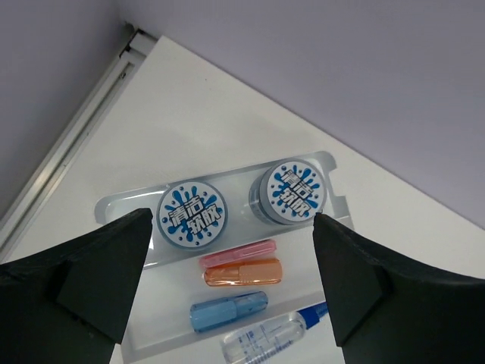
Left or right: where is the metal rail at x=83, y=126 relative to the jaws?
Easy: left.
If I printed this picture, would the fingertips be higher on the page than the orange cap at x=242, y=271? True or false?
True.
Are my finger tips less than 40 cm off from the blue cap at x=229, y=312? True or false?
true
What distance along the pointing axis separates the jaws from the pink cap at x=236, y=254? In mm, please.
The pink cap at x=236, y=254 is 63 mm ahead.
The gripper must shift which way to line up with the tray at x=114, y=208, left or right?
Left!
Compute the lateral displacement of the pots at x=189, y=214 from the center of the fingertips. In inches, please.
1.6 in to the left, more or less.
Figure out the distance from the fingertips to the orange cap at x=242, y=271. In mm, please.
It measures 191 mm.
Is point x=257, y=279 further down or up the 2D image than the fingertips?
Point x=257, y=279 is further down in the 2D image.
